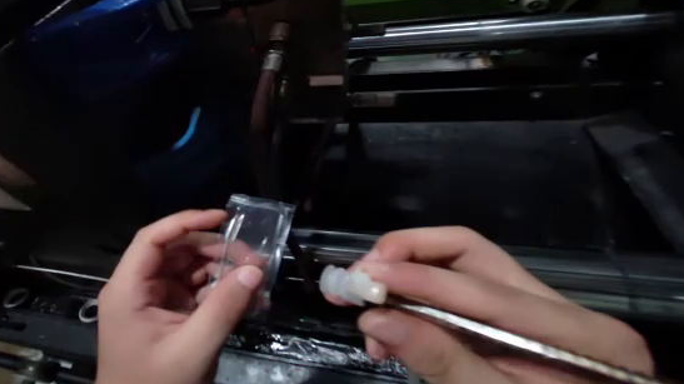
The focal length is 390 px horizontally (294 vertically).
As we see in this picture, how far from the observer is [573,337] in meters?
0.185

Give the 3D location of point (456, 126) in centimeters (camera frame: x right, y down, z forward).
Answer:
(27.5, -22.3, 108.5)

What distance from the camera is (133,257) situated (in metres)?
0.210

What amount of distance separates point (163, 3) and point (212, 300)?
0.268 m

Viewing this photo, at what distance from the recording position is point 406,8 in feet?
3.546

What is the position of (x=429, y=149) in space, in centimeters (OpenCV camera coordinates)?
(21.3, -15.2, 111.3)

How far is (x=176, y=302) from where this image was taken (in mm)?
248

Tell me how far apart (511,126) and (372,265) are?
1.011 m

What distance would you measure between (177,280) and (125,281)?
0.042m

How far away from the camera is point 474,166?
111.5 cm

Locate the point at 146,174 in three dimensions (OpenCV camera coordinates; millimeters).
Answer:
(-200, -18, 387)

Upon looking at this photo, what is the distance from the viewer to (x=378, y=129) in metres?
1.085

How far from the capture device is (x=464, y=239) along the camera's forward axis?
21.1cm

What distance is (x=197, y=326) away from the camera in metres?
0.213

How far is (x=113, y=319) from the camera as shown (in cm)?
20.8

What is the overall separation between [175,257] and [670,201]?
960 millimetres
